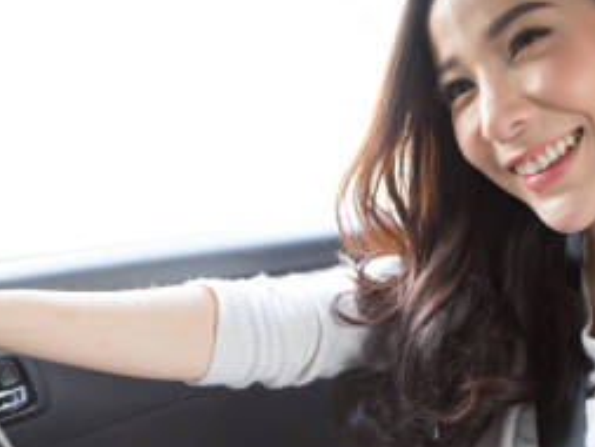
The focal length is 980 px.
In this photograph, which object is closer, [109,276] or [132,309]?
[132,309]

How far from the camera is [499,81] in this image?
117 centimetres

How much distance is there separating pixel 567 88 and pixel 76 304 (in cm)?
63

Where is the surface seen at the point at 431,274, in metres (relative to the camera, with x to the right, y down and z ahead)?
(0.18, 0.07, 1.34)

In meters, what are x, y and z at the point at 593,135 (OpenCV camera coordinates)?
(0.33, -0.10, 1.11)

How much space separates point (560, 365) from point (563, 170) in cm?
26

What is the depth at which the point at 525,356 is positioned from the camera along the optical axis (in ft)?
4.09

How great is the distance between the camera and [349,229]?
162 cm

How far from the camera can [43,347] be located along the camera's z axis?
117 cm

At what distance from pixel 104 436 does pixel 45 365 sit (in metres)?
0.14

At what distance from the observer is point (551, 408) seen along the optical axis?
3.86 feet

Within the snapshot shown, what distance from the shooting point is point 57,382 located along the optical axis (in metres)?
1.45

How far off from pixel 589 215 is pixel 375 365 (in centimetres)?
40

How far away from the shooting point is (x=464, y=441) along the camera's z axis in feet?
4.00

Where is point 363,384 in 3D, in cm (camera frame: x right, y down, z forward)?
(10, 24, 146)

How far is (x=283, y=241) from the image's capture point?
1.78m

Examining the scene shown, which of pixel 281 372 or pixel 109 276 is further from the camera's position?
pixel 109 276

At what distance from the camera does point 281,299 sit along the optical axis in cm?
131

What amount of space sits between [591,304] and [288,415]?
58 cm

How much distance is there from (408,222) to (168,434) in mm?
504
